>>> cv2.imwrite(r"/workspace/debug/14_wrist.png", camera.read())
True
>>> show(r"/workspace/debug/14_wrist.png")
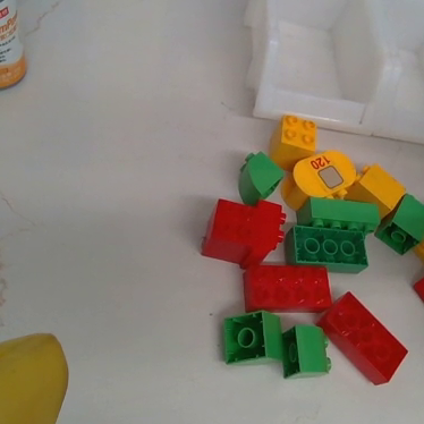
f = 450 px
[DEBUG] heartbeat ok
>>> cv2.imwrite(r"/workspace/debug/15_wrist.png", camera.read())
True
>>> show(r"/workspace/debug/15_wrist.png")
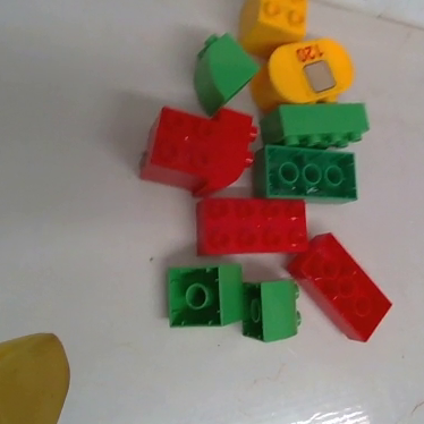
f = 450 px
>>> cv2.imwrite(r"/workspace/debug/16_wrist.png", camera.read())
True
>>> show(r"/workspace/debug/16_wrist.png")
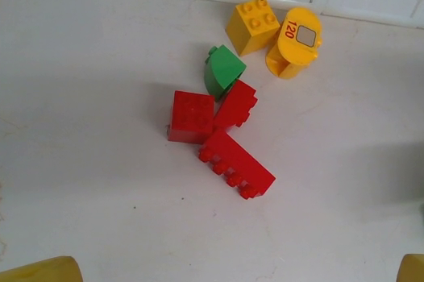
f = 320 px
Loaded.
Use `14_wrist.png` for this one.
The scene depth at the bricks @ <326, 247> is 366 mm.
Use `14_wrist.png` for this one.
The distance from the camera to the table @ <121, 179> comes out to 351 mm.
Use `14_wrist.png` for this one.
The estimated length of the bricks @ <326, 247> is 68 mm.
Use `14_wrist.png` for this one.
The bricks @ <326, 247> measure 31 mm across.
